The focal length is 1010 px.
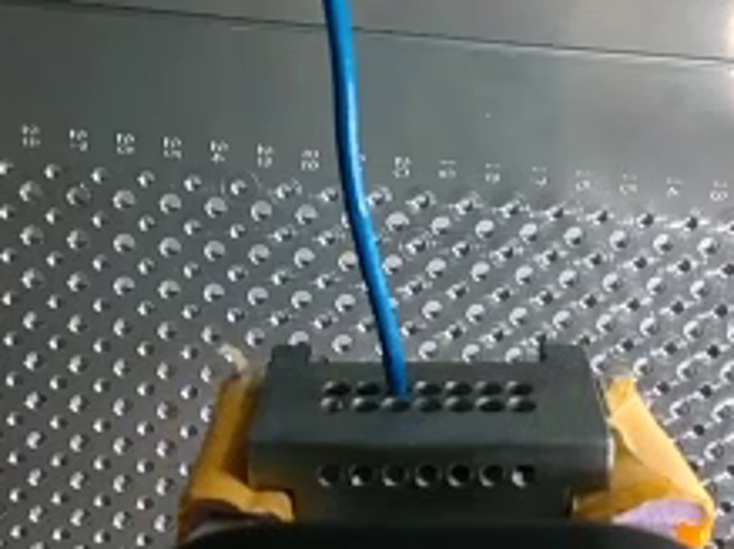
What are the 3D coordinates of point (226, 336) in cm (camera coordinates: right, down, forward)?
(-6.5, 2.9, 46.7)

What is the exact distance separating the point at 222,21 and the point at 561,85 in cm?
14.5

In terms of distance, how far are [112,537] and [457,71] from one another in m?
0.280

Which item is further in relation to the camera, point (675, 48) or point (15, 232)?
point (15, 232)

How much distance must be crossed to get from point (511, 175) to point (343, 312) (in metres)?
0.098

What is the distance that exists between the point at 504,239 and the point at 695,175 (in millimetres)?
87

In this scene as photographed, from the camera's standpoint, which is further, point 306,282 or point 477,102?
point 306,282

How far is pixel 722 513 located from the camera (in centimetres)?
48.8

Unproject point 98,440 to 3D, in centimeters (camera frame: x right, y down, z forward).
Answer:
(-12.7, 7.9, 48.5)

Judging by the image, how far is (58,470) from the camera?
19.32 inches

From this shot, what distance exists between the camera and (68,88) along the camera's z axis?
17.12 inches

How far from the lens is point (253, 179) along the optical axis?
0.444 meters

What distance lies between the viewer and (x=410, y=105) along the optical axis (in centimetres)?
43.1

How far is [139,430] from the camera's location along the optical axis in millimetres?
484

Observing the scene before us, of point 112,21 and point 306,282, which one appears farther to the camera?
point 306,282

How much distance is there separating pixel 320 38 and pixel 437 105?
2.24 inches

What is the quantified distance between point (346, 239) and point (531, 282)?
86 mm

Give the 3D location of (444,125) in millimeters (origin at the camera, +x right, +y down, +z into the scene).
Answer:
(33, -64, 433)

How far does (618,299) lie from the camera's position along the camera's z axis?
1.492ft

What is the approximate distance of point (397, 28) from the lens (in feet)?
1.383

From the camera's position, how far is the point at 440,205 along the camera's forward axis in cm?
44.4
